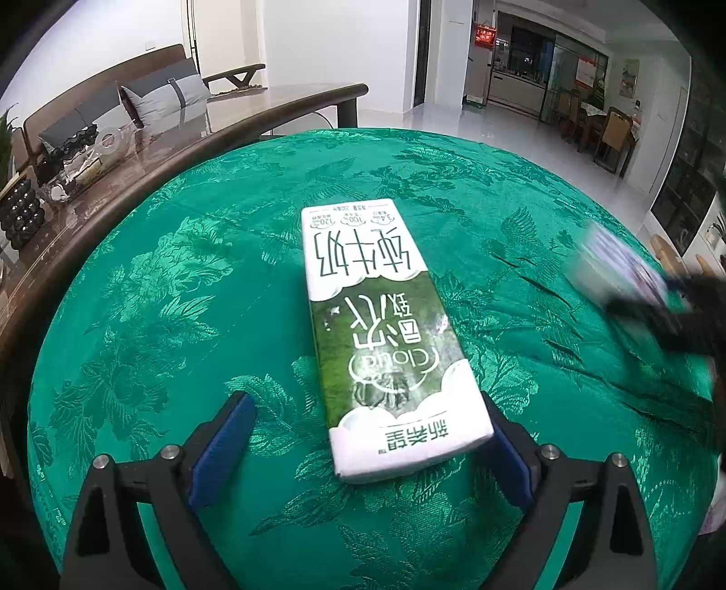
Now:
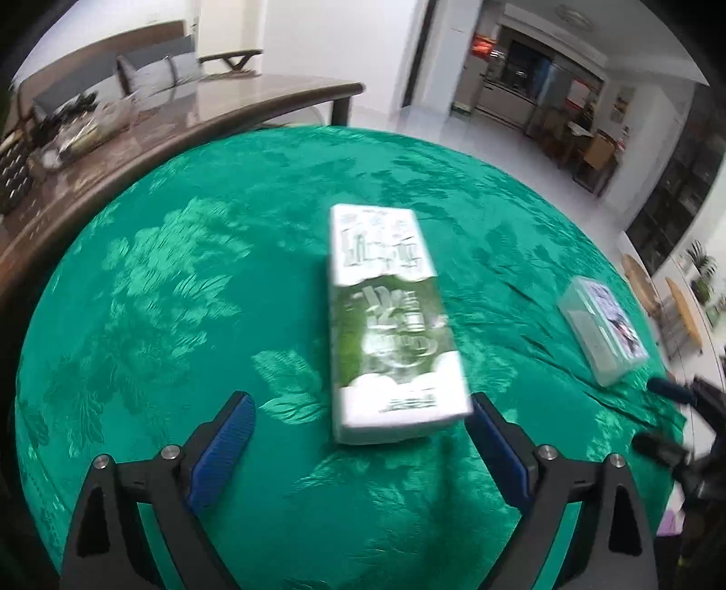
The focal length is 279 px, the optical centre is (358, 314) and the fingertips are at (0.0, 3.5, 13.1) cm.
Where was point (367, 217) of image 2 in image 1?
[342, 214]
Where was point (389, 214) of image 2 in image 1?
[369, 207]
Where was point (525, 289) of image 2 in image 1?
[547, 283]
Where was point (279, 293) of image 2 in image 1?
[258, 311]
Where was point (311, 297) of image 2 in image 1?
[294, 311]
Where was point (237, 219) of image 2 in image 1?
[224, 236]
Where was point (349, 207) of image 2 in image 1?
[322, 207]
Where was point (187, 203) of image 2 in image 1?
[179, 224]
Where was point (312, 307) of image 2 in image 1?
[296, 322]
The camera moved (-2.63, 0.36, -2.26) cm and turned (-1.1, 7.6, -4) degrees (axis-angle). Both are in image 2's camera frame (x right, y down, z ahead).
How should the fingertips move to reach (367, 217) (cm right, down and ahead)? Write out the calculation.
Same point in image 1: (342, 214)
Lens distortion: small
With the camera's turn undone = (342, 214) rotated by (1.1, -7.6, 4) degrees = (312, 204)
Shift in x = 312 - 367 = -55 px
Pixels from centre = 312 - 358 = -46 px
Depth = (focal length × move right - pixels from centre × move ahead) / shift = (279 × (-2.63) - (-46) × (-2.26)) / (-55) = (-733.77 - 103.96) / (-55) = -837.73 / (-55) = 15.2 cm
Right of the camera ≈ 0.5 cm
Down from the camera ≈ -5.5 cm
Offset = (right, down, depth) - fingertips = (0.5, -5.5, 15.2) - (0.0, 3.5, 13.1) = (0.5, -9.0, 2.1) cm
If I closed now, would that point be between the fingertips? no
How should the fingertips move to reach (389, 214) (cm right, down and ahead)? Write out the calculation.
Same point in image 1: (369, 207)
Lens distortion: small
With the camera's turn undone = (369, 207) rotated by (1.1, -7.6, 4) degrees = (340, 200)
Shift in x = 340 - 389 = -49 px
Pixels from centre = 340 - 358 = -18 px
Depth = (focal length × move right - pixels from centre × move ahead) / shift = (279 × (-2.63) - (-18) × (-2.26)) / (-49) = (-733.77 - 40.68) / (-49) = -774.45 / (-49) = 15.8 cm
Right of the camera ≈ 1.9 cm
Down from the camera ≈ -5.9 cm
Offset = (right, down, depth) - fingertips = (1.9, -5.9, 15.8) - (0.0, 3.5, 13.1) = (1.9, -9.4, 2.7) cm
If I closed now, would that point be between the fingertips? no
